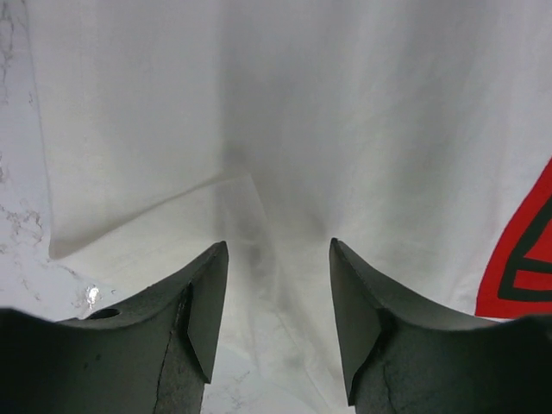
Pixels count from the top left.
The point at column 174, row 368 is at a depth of 75 millimeters.
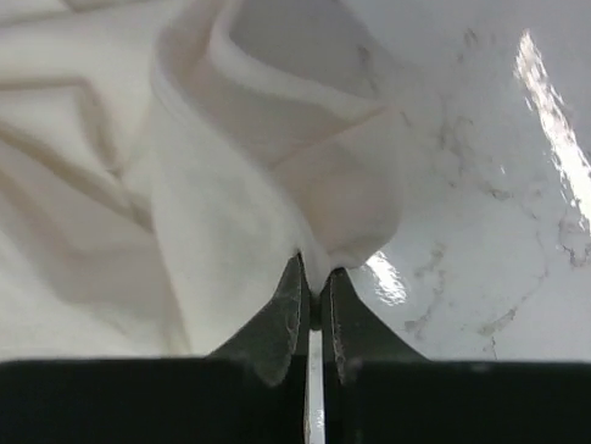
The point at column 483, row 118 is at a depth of 139 millimeters.
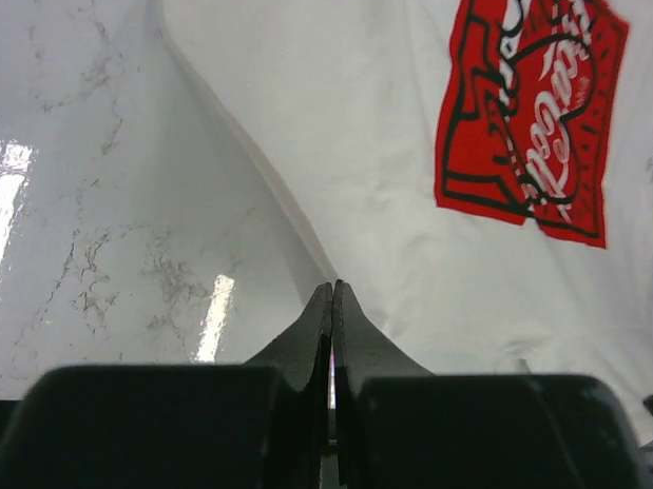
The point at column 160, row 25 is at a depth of 226 millimeters.
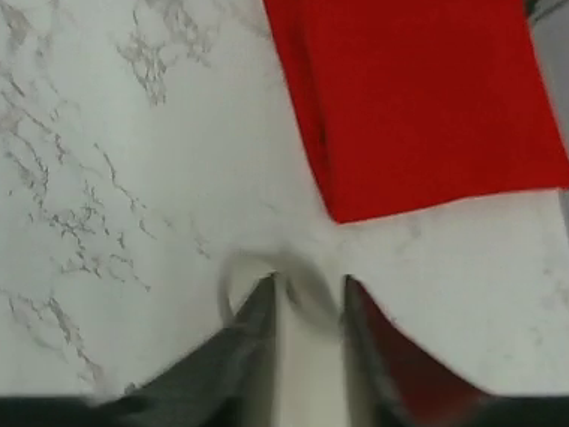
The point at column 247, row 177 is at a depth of 407 millimeters.
